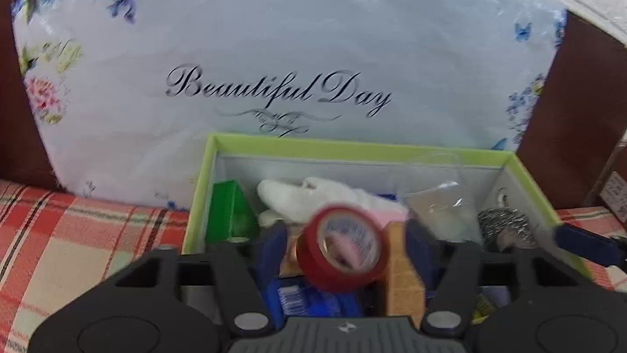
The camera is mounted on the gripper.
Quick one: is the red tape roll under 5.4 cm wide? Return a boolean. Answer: True
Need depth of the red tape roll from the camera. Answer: From the viewpoint of this photo, the red tape roll is 14.3 cm away.
